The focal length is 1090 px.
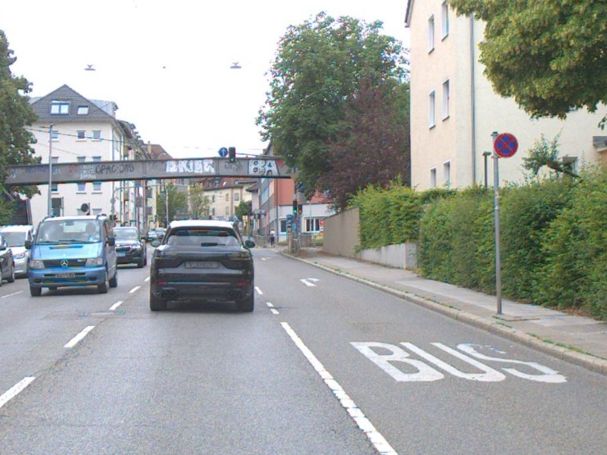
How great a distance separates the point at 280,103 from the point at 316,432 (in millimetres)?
57296

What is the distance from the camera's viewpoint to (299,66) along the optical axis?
186ft

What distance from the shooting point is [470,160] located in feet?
130

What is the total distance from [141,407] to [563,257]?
11988 mm

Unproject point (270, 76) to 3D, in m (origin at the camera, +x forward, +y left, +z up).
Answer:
(65.47, 1.98, 8.64)

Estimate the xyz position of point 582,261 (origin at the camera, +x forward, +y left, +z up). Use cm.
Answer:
(1790, -448, -52)

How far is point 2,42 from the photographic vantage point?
5464 cm

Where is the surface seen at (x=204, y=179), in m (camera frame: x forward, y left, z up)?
(77.12, 6.98, 3.24)

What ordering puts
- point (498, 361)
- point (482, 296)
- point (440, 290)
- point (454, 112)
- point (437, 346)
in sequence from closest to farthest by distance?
point (498, 361) → point (437, 346) → point (482, 296) → point (440, 290) → point (454, 112)

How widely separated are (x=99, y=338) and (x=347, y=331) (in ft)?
13.0

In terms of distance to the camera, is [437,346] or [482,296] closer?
[437,346]

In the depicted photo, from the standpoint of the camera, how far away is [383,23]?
2313 inches

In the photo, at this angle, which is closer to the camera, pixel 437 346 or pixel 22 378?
pixel 22 378

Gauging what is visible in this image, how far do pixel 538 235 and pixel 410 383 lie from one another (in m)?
10.4

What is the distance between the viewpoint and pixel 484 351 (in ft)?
47.0

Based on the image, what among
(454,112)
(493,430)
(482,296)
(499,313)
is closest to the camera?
(493,430)

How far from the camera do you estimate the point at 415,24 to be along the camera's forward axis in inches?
1885

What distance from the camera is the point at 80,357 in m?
13.1

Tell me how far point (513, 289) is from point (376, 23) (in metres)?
38.7

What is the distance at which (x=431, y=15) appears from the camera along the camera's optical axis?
44.4m

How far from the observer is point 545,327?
16389mm

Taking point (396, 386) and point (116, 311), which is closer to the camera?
point (396, 386)

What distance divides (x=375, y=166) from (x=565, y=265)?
3339 centimetres
